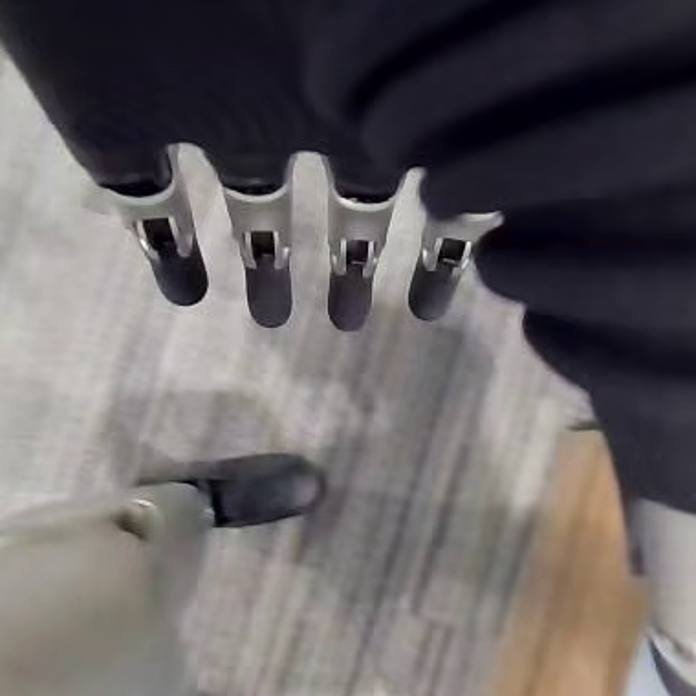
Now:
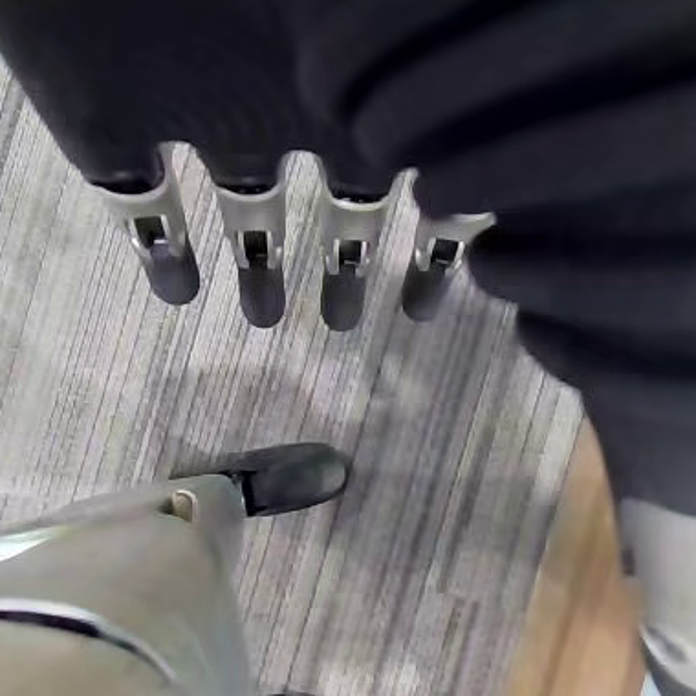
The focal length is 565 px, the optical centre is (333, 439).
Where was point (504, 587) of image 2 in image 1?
[479, 610]
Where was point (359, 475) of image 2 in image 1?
[333, 490]
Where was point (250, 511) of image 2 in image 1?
[217, 522]
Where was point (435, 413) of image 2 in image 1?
[411, 429]
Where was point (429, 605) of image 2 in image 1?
[402, 627]
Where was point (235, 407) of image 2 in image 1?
[206, 414]
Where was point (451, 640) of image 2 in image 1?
[424, 664]
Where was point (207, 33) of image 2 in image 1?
on the gripper
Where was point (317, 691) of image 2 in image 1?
out of view
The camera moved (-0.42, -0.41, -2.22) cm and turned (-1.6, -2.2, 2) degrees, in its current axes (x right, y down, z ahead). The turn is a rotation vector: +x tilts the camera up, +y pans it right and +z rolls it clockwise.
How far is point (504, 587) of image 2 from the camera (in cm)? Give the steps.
Same point in image 1: (479, 610)
Lens distortion: small
Without the rotation = (479, 610) rotated by (1.6, 2.2, -2) degrees = (507, 589)
Disparity in x = 507 - 504 = 3 px, too small to triangulate
Depth by eye ≈ 60.9 cm
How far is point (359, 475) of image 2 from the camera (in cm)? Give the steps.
Same point in image 1: (333, 490)
Lens distortion: small
Without the rotation = (333, 490) rotated by (1.6, 2.2, -2) degrees = (356, 474)
Disparity in x = 356 - 359 = -3 px, too small to triangulate
Depth by eye ≈ 59.3 cm
